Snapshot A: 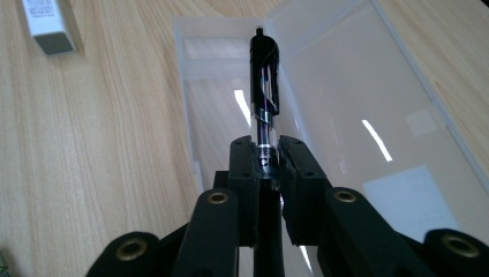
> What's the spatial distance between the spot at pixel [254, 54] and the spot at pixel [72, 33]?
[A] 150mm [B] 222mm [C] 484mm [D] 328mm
A
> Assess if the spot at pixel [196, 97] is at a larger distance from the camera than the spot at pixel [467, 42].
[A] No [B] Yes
A
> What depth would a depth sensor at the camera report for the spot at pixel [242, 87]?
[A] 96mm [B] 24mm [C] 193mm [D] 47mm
C
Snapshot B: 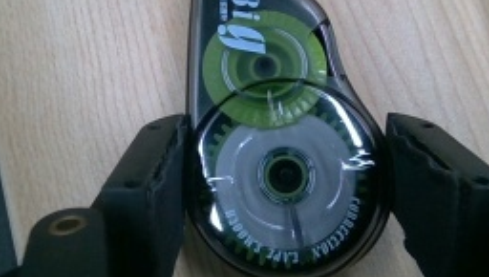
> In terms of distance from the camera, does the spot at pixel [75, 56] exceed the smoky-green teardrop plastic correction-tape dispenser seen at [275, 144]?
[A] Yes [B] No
A
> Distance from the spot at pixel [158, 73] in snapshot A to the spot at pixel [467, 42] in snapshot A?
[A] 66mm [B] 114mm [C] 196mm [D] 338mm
D
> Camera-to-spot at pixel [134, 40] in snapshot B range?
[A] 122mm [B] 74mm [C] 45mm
A
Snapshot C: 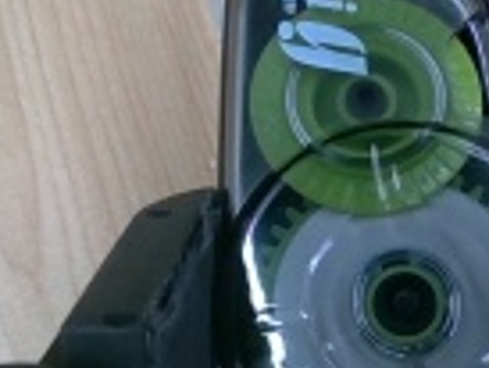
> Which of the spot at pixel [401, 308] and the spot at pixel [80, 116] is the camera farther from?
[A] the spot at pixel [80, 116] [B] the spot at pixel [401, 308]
A
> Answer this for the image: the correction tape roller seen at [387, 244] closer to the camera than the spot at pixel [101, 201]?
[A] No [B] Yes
B
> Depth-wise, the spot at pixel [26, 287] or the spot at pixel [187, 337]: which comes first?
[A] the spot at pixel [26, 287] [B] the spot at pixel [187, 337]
B
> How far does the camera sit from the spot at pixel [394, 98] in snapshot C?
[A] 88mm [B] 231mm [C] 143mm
A
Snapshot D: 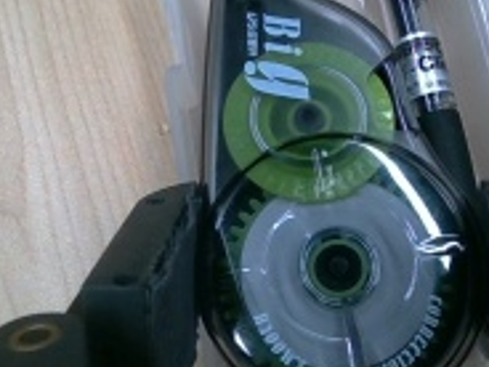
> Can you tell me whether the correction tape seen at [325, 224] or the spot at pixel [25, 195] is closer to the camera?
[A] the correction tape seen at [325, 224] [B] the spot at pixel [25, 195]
A
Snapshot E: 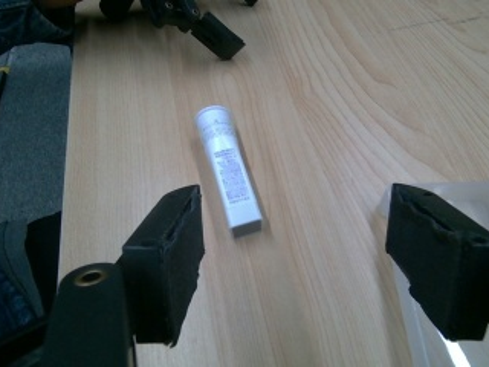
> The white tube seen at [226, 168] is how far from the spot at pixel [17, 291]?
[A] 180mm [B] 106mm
A
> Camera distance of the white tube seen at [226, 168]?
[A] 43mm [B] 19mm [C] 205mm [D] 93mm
C
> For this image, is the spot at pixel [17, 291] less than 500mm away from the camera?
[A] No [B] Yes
B
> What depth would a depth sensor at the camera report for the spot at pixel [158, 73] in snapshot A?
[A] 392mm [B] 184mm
B
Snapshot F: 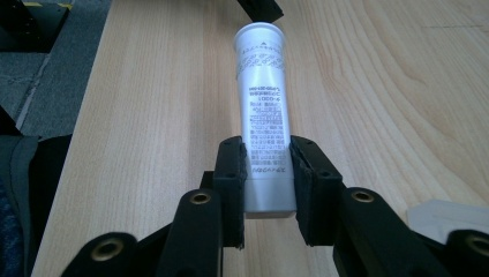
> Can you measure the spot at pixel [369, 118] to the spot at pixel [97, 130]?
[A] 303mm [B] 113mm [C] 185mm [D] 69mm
C
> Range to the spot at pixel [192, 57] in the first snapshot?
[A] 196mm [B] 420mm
A
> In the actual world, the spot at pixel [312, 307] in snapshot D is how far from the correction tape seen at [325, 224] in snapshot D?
12mm.
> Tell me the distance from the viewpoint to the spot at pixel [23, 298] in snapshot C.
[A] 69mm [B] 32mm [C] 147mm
C
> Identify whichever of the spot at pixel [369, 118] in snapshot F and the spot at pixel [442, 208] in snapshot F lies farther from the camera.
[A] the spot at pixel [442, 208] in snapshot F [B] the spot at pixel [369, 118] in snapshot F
B
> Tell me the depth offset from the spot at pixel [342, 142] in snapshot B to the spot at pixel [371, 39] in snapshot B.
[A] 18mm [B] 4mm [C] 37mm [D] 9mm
C
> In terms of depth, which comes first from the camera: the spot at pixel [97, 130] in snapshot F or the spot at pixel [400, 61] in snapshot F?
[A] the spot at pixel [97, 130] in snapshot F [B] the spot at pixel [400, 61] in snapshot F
A
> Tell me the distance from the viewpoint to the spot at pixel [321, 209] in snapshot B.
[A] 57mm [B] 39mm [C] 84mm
C
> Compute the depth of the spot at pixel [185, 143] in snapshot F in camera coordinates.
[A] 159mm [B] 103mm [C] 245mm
A
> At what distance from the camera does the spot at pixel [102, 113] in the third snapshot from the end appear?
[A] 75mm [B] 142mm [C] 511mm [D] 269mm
B
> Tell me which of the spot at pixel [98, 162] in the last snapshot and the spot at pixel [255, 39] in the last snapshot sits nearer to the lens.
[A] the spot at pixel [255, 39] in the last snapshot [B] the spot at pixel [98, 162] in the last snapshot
A
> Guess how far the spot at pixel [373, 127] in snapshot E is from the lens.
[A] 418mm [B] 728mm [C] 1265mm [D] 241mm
D
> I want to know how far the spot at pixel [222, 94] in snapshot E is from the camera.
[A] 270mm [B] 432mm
A
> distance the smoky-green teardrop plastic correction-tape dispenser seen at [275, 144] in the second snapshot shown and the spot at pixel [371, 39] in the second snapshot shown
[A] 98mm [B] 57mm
B
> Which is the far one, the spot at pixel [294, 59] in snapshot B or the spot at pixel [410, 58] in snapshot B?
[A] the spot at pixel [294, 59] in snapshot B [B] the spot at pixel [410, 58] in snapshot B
B
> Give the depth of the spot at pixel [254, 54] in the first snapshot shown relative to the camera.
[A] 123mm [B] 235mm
A
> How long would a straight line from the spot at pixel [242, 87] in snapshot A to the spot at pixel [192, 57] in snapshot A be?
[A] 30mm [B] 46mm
B
